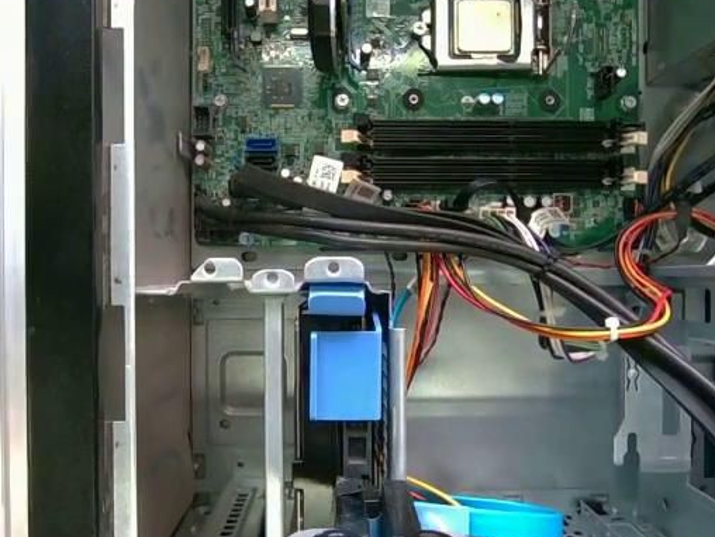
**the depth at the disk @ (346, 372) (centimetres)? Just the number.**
16.2

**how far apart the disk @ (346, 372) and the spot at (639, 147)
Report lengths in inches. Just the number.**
8.8

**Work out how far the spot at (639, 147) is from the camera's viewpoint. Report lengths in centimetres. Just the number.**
29.6

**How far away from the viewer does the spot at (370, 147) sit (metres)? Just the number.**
0.297

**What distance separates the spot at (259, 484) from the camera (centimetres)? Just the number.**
30.6

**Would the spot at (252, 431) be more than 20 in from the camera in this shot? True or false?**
False.

